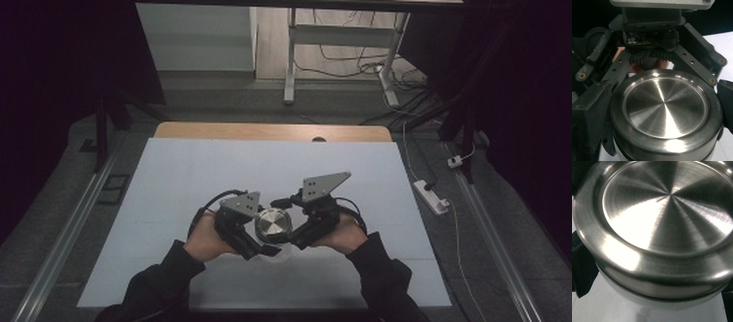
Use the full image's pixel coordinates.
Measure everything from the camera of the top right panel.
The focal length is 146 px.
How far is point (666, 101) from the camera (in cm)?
8.2
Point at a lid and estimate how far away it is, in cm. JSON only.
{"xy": [664, 107], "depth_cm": 7.9}
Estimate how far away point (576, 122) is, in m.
0.06
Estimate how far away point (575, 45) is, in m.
0.27
